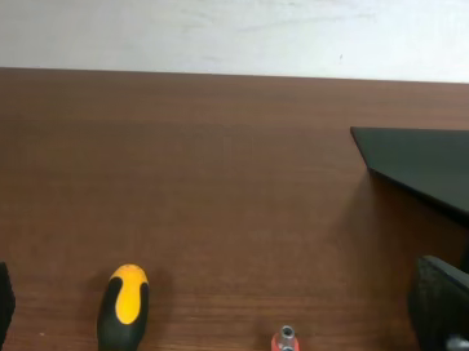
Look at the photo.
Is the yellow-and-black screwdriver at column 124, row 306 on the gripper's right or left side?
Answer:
left
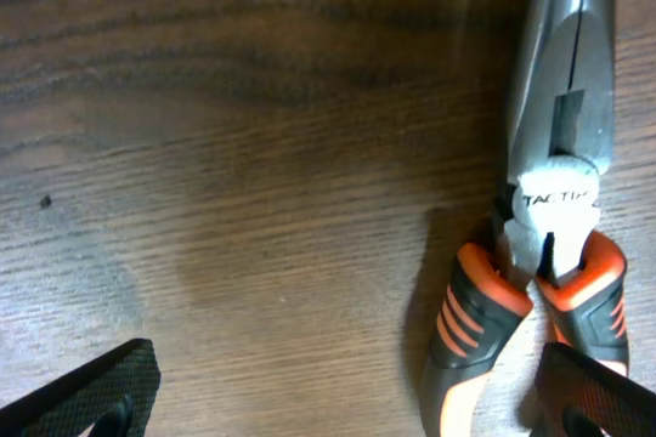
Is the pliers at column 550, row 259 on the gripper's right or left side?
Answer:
right
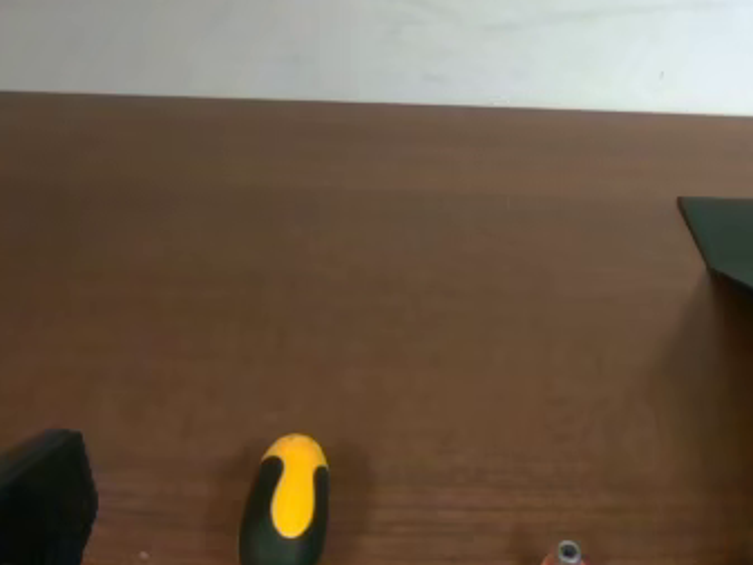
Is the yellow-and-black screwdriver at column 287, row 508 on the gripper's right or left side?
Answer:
left
